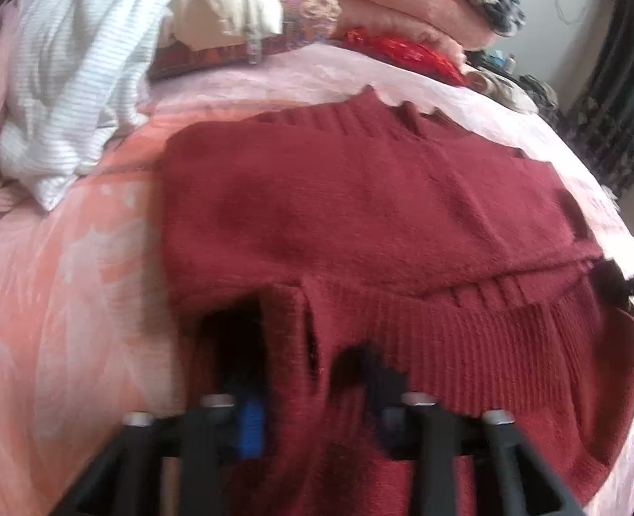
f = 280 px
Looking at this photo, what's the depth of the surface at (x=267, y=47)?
about 0.304 m
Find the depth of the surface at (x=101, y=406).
about 0.094 m
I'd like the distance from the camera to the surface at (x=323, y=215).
about 0.155 m
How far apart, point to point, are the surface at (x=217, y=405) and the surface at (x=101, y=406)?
about 0.090 m
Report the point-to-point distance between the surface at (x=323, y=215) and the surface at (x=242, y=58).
about 0.337 m
